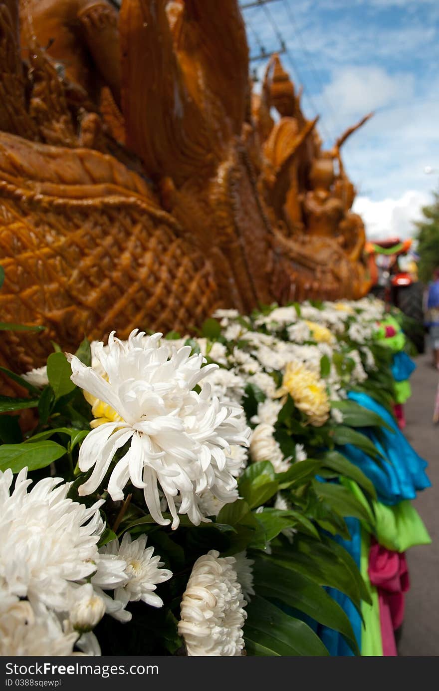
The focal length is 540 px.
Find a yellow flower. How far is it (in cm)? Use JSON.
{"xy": [306, 392], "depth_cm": 71.5}
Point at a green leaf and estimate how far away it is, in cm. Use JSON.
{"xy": [301, 597], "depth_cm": 48.6}
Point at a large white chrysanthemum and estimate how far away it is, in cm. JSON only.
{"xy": [157, 426], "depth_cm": 35.2}
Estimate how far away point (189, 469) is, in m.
0.357
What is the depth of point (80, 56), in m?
0.954
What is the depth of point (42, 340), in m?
0.627
